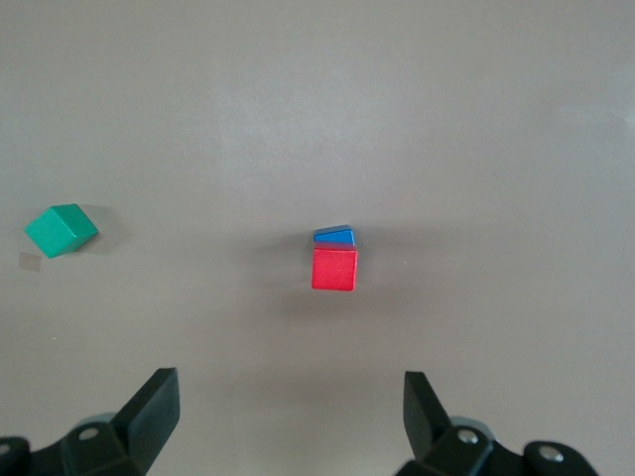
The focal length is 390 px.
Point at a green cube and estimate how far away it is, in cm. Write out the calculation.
Location: (63, 228)
Endpoints: (39, 247), (82, 213)
Size in pixels = sqrt((82 - 39)^2 + (247 - 213)^2) = 55 px
Real size ≈ 6.7 cm
Distance = focal length * real size / size in pixels = 390 * 6.7 / 55 = 47.5 cm
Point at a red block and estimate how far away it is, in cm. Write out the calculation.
Location: (333, 258)
Endpoints: (332, 290), (336, 243)
Size in pixels = sqrt((336 - 332)^2 + (290 - 243)^2) = 47 px
Real size ≈ 5.4 cm
Distance = focal length * real size / size in pixels = 390 * 5.4 / 47 = 44.8 cm
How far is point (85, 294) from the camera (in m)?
0.547
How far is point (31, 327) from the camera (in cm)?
55.5
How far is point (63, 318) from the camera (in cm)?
55.3
